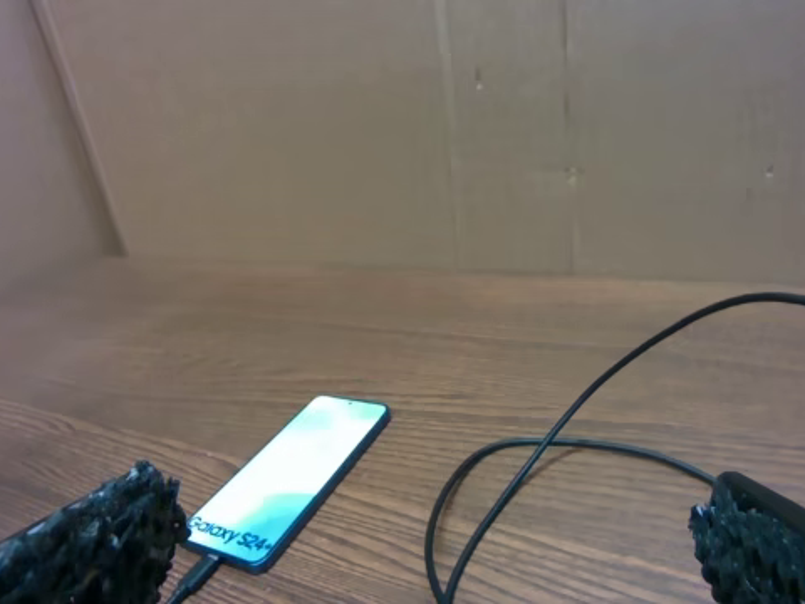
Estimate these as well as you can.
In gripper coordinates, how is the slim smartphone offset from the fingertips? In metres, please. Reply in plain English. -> 0.122 metres to the left, 0.199 metres down and 0.189 metres forward to reach the slim smartphone.
